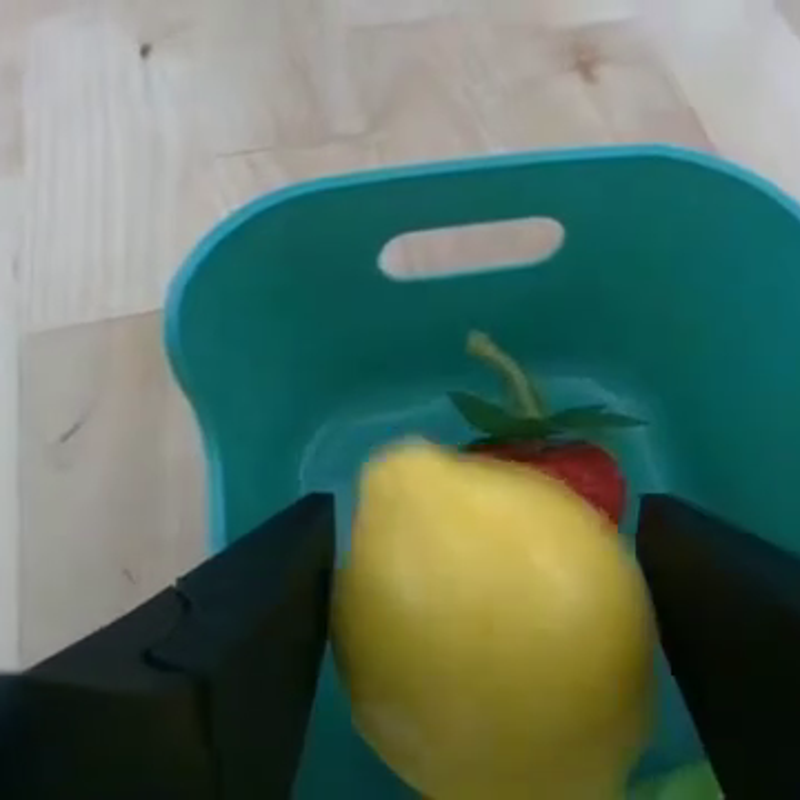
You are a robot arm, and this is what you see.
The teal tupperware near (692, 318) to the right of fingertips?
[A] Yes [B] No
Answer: [A]
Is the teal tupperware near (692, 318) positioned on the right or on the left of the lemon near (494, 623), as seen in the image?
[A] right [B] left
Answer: [A]
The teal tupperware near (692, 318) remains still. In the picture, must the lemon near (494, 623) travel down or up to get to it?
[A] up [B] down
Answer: [A]
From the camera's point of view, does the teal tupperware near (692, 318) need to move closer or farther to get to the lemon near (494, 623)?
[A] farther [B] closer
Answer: [B]
